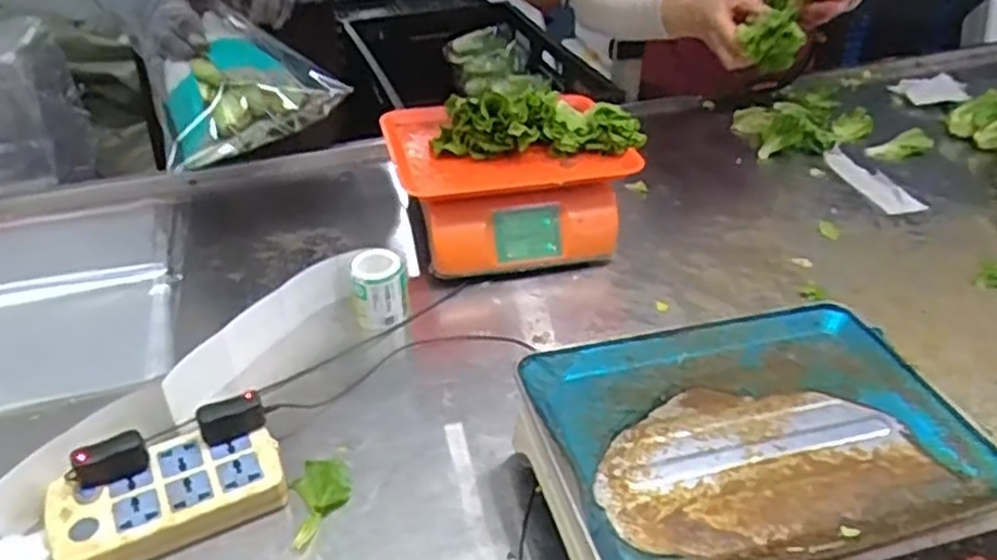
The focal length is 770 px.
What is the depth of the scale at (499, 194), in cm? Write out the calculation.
Edges: (391, 161), (645, 161)
Real span: about 33.0 cm
Apparent span = 645 - 391 = 254 px
Depth = focal length * real span / apparent span = 770 * 33.0 / 254 = 100.0 cm
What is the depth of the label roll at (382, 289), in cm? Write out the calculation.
Edges: (378, 247), (378, 330)
Real span: about 9.4 cm
Apparent span = 330 - 247 = 83 px
Depth = focal length * real span / apparent span = 770 * 9.4 / 83 = 87.2 cm
